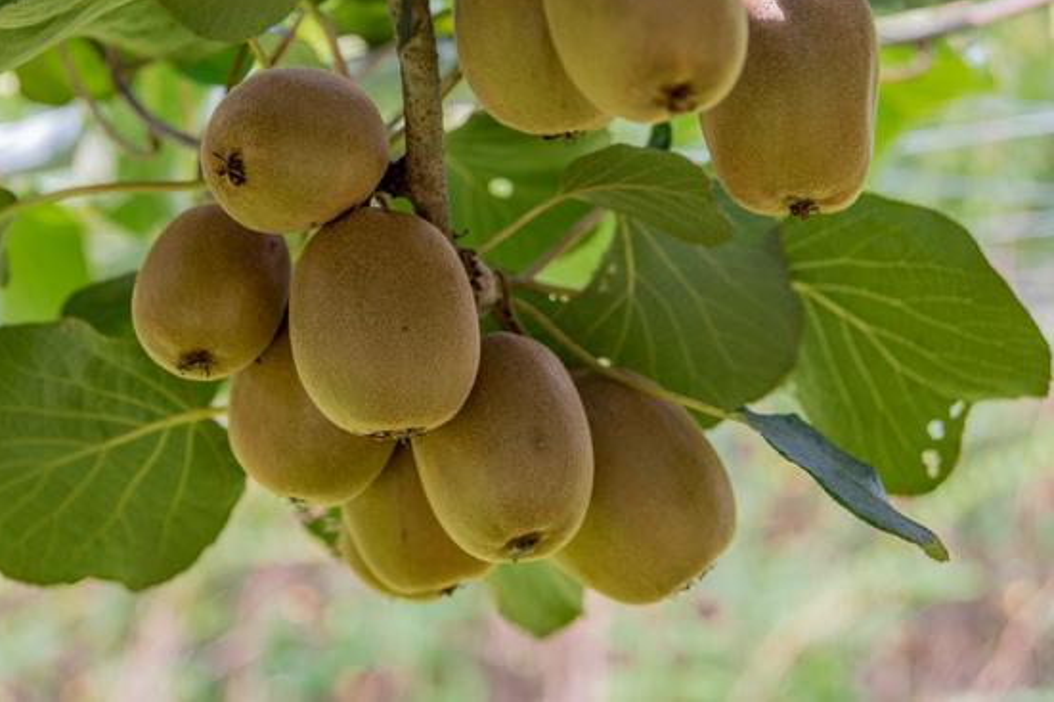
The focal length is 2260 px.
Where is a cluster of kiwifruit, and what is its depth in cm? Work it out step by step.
Location: (408, 373)
Opposite edges: (201, 167), (672, 592)
Span in pixels = sqrt((672 - 201)^2 + (592 - 167)^2) = 634 px
Actual span: about 16.4 cm
Depth = focal length * actual span / span in pixels = 2260 * 16.4 / 634 = 58.5 cm
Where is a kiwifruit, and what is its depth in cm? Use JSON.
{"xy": [798, 94], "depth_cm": 54.5}
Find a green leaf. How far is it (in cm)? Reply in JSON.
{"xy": [77, 454], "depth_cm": 74.7}
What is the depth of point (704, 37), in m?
0.486
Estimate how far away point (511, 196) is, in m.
0.831
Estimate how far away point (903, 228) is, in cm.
75.1
